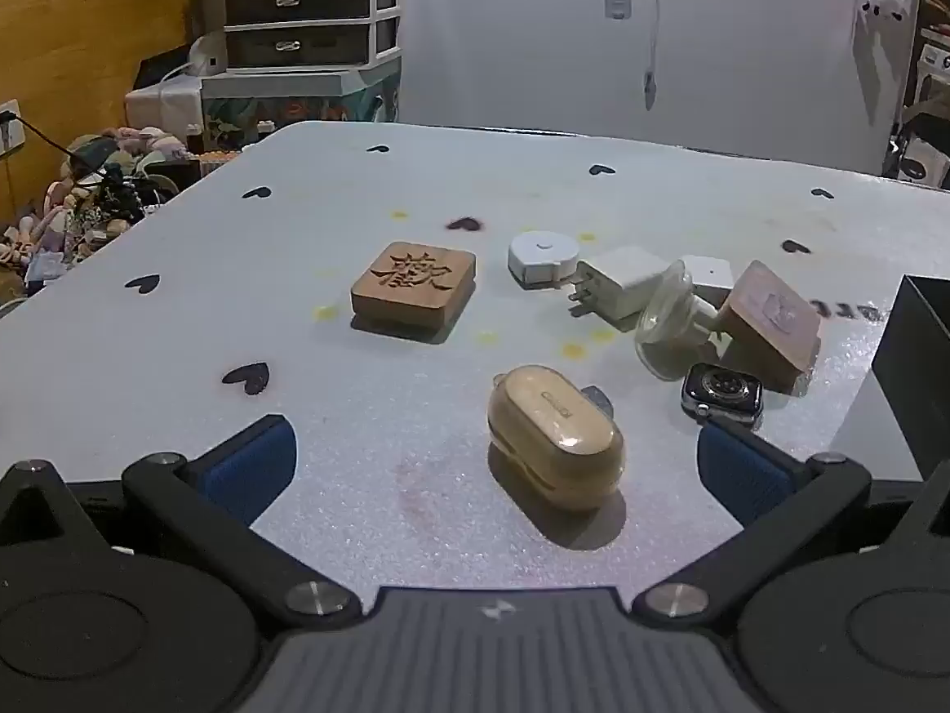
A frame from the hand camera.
Prompt: Once the picture is given a quarter turn to the left, is the carved wooden tile seen at (x=415, y=286) positioned higher or lower than the wooden square block seen at (x=776, y=325)?
Response: lower

Prompt: Does dragging the white plug adapter leftward take it away from the middle of the image?
Response: no

Prompt: If a marble started at the smartwatch and rolled straight toward the left edge of the photo, would it cross the photo's centre line?
Response: yes

Prompt: Suppose the picture is shown in a mirror. Does the white plug adapter then appear on the right?
Response: no

Prompt: From which side should air be blown at the smartwatch to move it toward the photo's middle, left or right?
Response: right

Prompt: A speaker who always confuses left and right asks for 'the left one' of the wooden square block seen at (x=776, y=325) and the round white tape-like gadget in this picture. Which do they actually want, the round white tape-like gadget or the wooden square block seen at (x=776, y=325)?
Response: the wooden square block

